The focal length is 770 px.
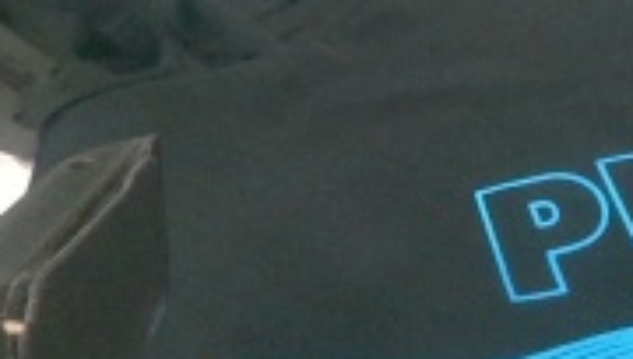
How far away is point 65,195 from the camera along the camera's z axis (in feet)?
0.269

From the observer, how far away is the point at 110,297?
0.081 metres

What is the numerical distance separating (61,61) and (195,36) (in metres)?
0.046

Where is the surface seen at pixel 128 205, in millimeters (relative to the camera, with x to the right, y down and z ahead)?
(-20, 3, 85)

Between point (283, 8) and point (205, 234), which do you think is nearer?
point (205, 234)

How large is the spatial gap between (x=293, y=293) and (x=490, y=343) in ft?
0.171

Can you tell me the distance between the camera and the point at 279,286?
20.2cm

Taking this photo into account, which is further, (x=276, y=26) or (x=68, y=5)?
(x=68, y=5)

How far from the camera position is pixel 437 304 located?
0.188 m

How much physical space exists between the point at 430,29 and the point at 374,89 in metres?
0.032

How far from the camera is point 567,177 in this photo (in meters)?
0.202

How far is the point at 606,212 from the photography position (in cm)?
19.3

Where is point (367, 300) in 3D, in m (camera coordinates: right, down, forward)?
(0.013, 0.030, 0.193)

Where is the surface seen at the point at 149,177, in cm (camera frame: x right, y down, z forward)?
(-1.9, 0.0, 9.1)

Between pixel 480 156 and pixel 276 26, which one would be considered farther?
pixel 276 26

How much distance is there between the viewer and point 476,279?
0.189 m

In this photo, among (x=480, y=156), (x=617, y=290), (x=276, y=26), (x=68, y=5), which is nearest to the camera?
(x=617, y=290)

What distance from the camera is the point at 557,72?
8.94 inches

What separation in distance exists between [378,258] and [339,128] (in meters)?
0.049

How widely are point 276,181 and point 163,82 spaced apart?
0.206 ft

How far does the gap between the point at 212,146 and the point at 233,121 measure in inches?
0.44

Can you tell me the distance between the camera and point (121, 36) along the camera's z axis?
0.286 metres

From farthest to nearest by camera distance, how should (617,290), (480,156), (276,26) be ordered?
(276,26), (480,156), (617,290)
